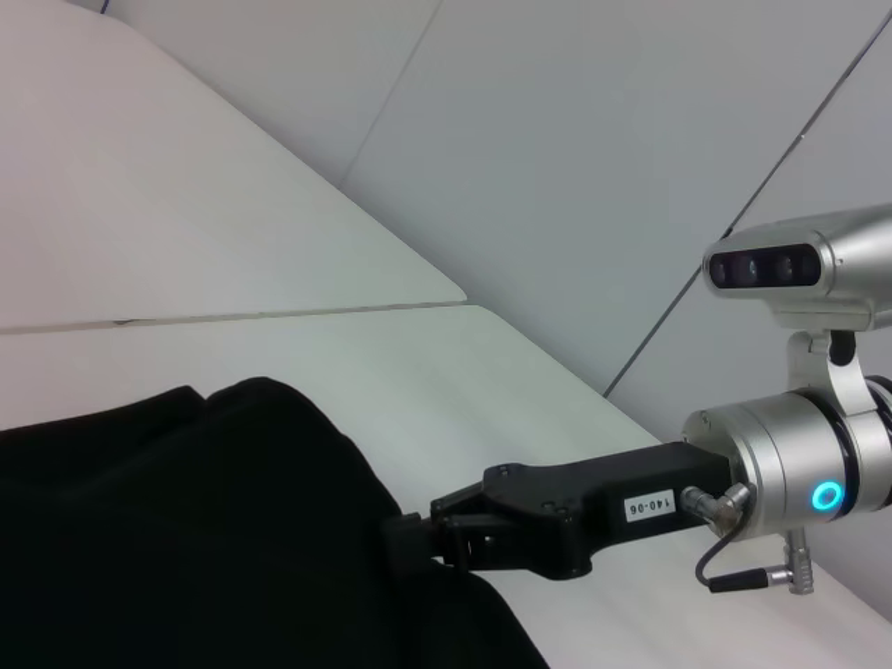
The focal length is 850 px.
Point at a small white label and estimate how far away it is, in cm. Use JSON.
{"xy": [651, 505], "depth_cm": 36.5}
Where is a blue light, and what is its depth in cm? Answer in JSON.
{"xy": [828, 494], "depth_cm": 38.6}
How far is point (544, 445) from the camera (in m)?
0.659
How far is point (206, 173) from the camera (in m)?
0.756
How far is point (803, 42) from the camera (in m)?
0.770
